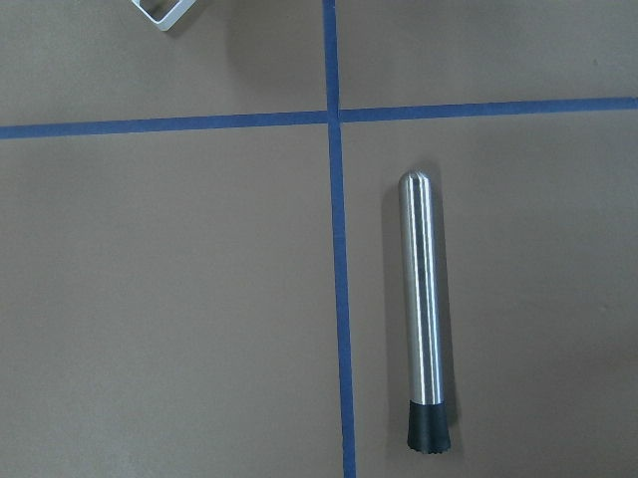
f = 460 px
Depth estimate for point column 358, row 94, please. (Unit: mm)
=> 360 mm
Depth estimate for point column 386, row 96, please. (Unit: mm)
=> 360 mm
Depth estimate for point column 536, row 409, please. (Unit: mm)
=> 365 mm
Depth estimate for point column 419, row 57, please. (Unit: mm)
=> 359 mm
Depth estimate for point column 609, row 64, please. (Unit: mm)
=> 358 mm
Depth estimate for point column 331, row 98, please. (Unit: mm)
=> 360 mm
